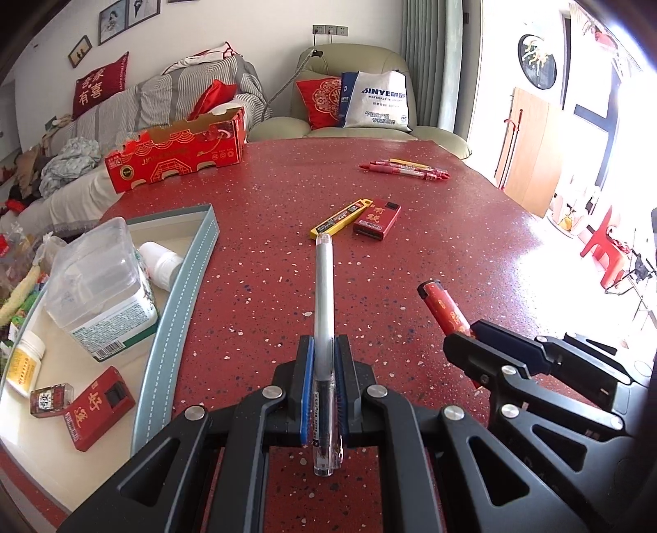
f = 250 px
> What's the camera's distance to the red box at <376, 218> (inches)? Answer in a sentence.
The distance from the camera to the red box at <376, 218> comes out to 10.2 in.
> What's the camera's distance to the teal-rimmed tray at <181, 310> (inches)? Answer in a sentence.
The distance from the camera to the teal-rimmed tray at <181, 310> comes out to 6.2 in.
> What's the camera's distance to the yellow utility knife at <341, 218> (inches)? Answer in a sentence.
The distance from the camera to the yellow utility knife at <341, 218> comes out to 10.2 in.
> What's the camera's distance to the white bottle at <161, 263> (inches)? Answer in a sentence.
The distance from the camera to the white bottle at <161, 263> comes out to 6.8 in.
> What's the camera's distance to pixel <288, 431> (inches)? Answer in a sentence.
The distance from the camera to pixel <288, 431> comes out to 2.6 in.
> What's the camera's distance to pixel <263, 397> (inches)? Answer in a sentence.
The distance from the camera to pixel <263, 397> comes out to 2.9 in.
